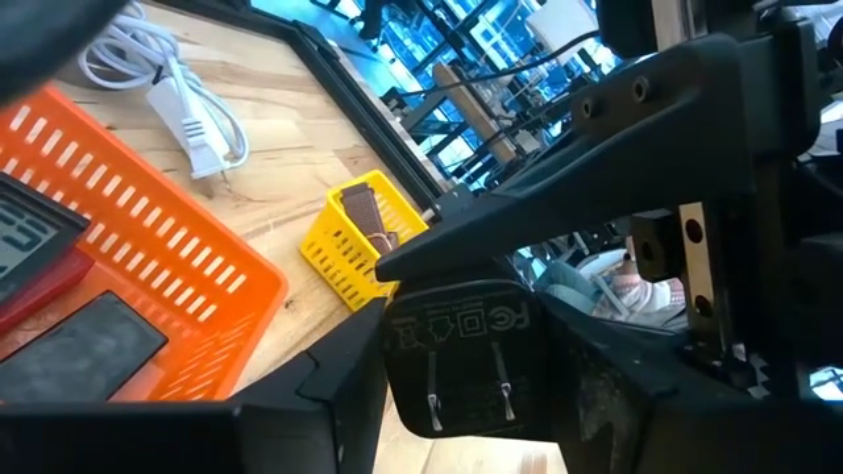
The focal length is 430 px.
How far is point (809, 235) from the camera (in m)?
0.09
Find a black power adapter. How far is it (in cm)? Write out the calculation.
Position in the image: (464, 345)
Endpoints: (464, 268), (469, 434)
Size in the image = sqrt((469 - 464)**2 + (434 - 268)**2) = 166 px
Real size ~ 3.5 cm
Distance from the camera = focal length * real size / size in the image = 430 * 3.5 / 166 = 9.1 cm
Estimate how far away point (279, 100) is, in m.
0.47
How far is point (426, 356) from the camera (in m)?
0.09
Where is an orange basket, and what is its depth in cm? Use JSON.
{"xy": [145, 250], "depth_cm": 20.6}
